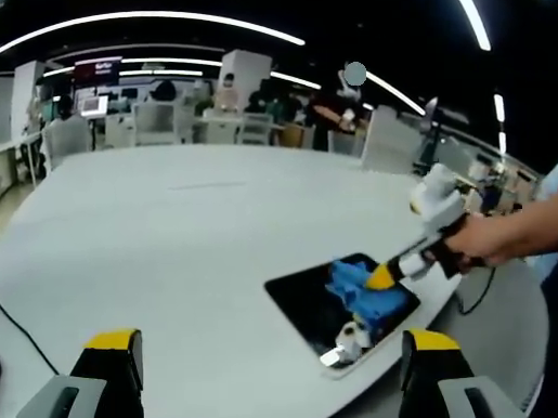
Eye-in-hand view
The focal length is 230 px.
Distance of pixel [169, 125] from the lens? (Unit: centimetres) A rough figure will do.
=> Somewhere near 182 cm.
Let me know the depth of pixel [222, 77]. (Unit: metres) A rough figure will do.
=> About 2.96 m from the camera.
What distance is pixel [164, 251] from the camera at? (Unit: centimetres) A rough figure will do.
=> It's about 33 cm away.
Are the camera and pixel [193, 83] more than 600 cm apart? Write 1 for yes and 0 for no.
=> 0
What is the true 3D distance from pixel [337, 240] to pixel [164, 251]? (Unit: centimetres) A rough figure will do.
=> That's roughly 33 cm.
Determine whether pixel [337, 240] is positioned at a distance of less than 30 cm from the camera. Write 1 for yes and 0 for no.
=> 0
